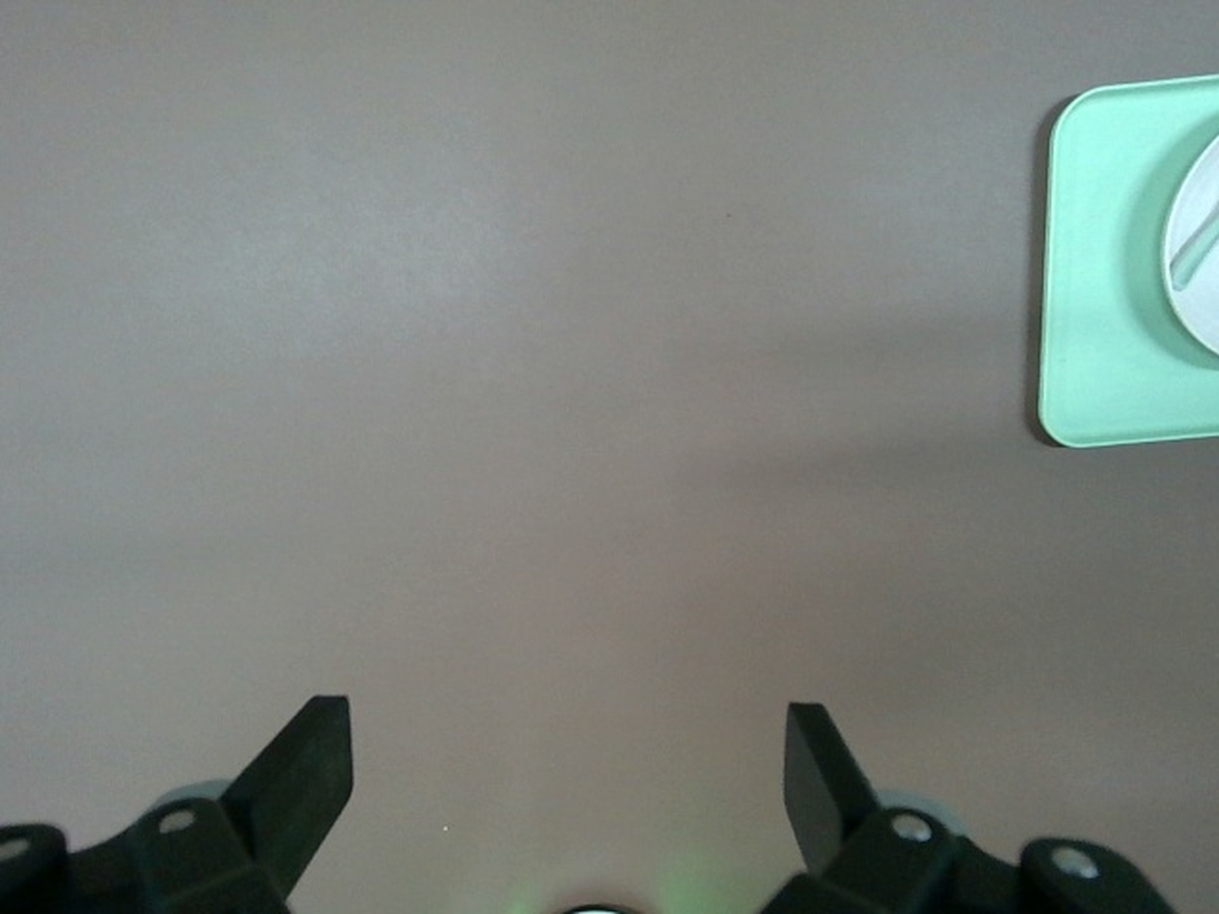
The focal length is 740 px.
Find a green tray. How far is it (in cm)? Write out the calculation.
Location: (1128, 379)
Endpoints: (1129, 86), (1129, 442)
Span in pixels = 442 - 86 = 356 px
Actual span ≈ 26.5 cm
Distance from the camera = focal length * actual span / span in pixels = 740 * 26.5 / 356 = 55.1 cm
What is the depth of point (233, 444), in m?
0.60
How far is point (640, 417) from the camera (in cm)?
59.3
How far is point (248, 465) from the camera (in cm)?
60.6
